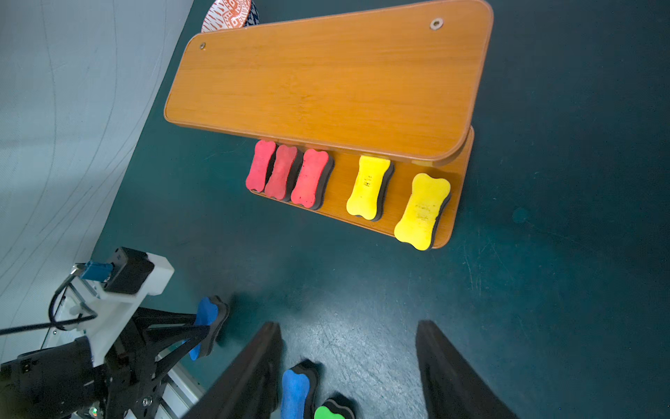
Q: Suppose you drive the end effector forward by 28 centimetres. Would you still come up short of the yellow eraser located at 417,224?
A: No.
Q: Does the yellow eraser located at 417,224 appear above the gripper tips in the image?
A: Yes.
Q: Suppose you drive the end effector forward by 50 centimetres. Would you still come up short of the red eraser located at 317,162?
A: No.
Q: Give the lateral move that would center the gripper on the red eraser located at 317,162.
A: 0.035 metres left to line up with the red eraser located at 317,162.
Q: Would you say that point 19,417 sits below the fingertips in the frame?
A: Yes.
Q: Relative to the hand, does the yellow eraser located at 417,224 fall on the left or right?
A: My answer: right.
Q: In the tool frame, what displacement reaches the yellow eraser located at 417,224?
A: Measured from the fingertips in the gripper frame, the yellow eraser located at 417,224 lies 0.072 metres right, 0.033 metres down and 0.142 metres forward.
